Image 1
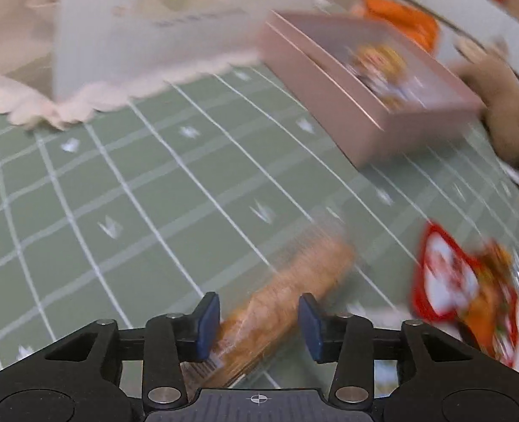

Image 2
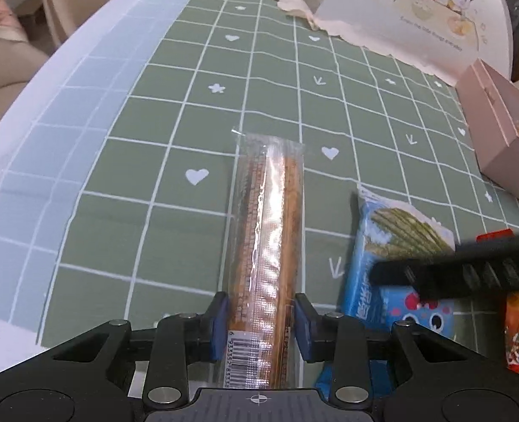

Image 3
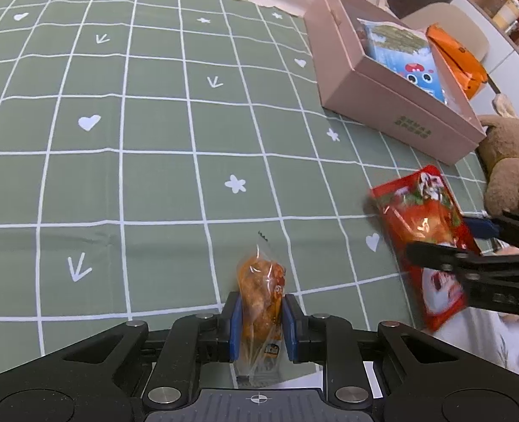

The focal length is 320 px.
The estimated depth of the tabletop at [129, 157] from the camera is 18 centimetres.
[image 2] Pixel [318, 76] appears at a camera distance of 31 centimetres.
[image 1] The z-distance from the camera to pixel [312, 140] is 29 centimetres.
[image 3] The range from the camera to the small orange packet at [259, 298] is 14 centimetres.
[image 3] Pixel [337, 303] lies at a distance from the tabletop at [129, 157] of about 16 centimetres.
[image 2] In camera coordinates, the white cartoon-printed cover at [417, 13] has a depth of 37 centimetres.
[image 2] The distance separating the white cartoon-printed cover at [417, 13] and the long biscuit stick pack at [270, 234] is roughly 45 centimetres.
